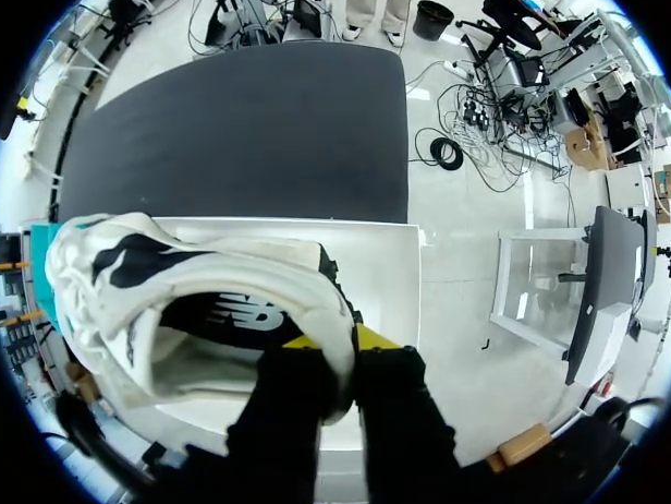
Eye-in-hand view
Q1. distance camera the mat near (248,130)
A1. about 339 mm

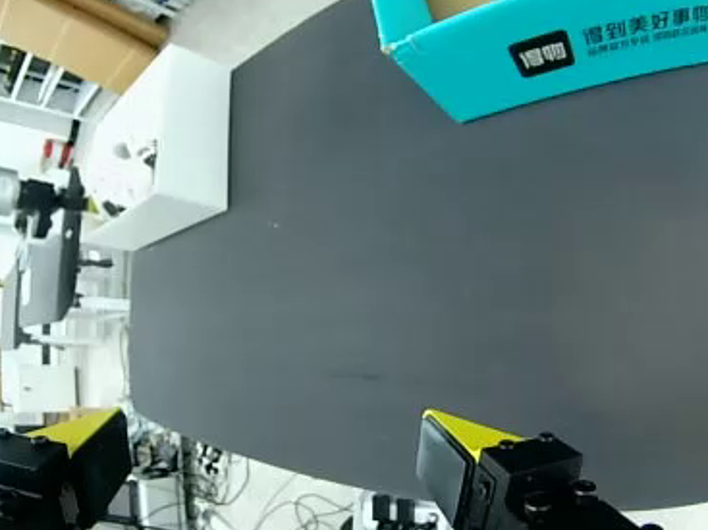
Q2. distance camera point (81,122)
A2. about 4062 mm

